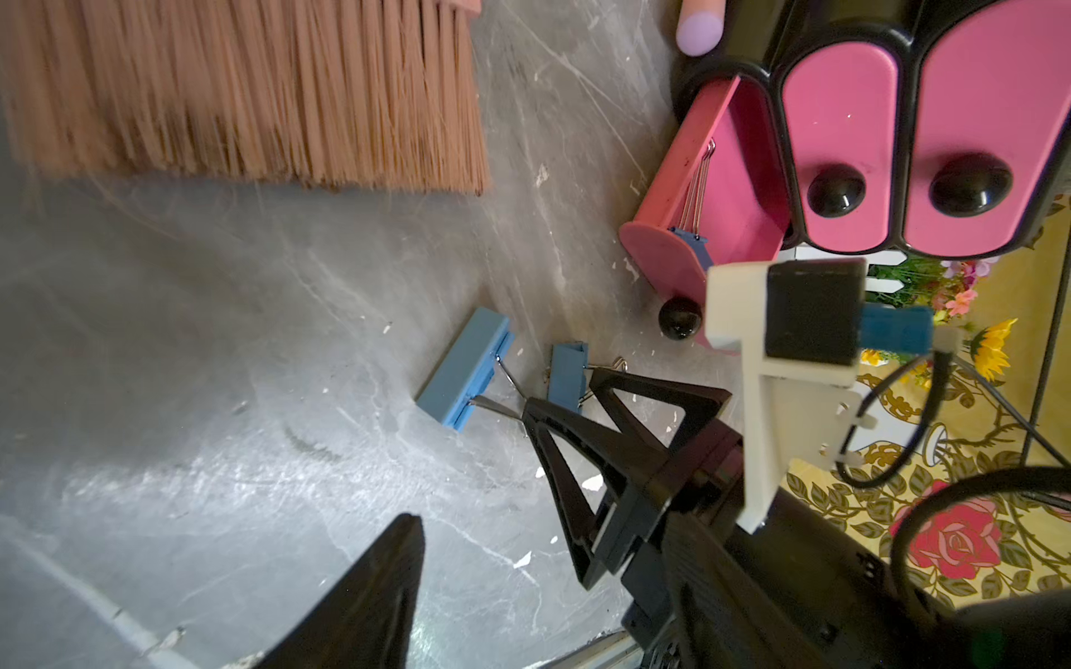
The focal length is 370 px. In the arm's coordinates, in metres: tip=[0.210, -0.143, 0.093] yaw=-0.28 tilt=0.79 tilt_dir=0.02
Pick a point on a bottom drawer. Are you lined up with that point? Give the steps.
Bottom drawer: pixel (667, 255)
Spot straight below the gripper: (391, 412)
Error right in the image ≈ 0.161 m
Error up in the image ≈ 0.054 m
Image right, in the arm's axes = (cos(yaw), sin(yaw)) = (cos(-0.28), sin(-0.28)) = (0.961, -0.276)
Image up, in the arm's axes = (-sin(yaw), cos(yaw)) = (0.276, 0.961)
Move = error right × image right + error up × image up = 0.161 × (0.961, -0.276) + 0.054 × (0.276, 0.961) = (0.170, 0.007) m
Goal = tip + move = (0.210, -0.143) + (0.170, 0.007) = (0.380, -0.136) m
Distance to move = √(0.170² + 0.007²) = 0.170 m
Lined up (within 0.02 m)? 0.170 ≥ 0.02, so no
